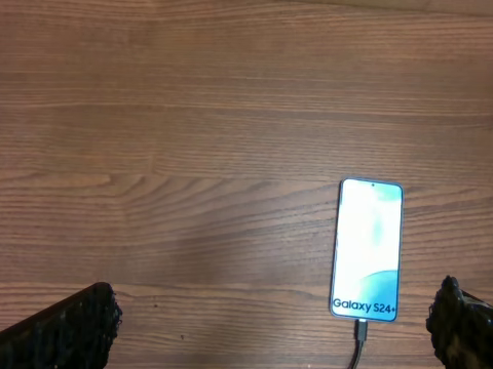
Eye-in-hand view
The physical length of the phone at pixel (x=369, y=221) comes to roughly 15.8 cm.
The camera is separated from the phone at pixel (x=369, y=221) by 39.1 cm.
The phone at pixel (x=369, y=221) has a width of 7.5 cm.
